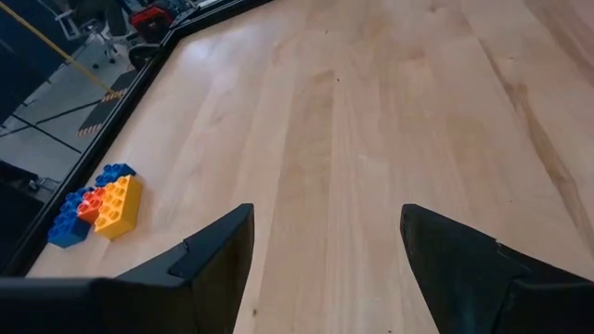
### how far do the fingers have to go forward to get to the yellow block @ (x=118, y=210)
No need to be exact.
17 cm.

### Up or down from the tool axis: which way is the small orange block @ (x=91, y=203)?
Down.

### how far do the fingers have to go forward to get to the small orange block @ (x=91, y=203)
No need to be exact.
20 cm.

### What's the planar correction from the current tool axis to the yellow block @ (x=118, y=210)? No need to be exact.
19 cm left; 9 cm down.

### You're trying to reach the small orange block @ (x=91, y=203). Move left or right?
Left.

